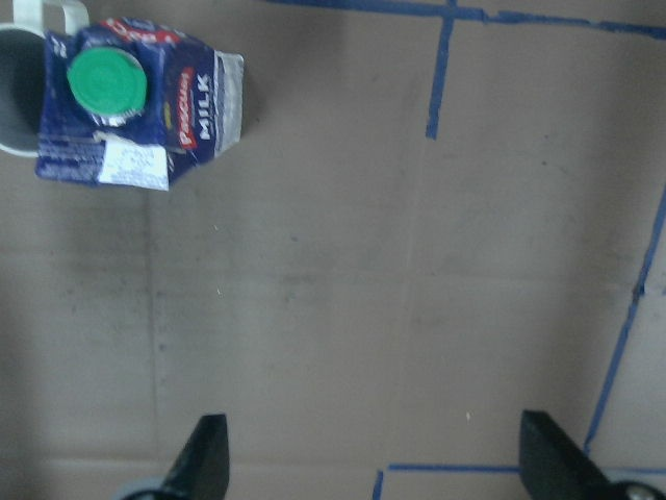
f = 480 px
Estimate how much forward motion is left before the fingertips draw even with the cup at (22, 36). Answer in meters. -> 0.170
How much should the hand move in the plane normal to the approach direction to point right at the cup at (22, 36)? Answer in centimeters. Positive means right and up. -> (-21.7, 18.1)
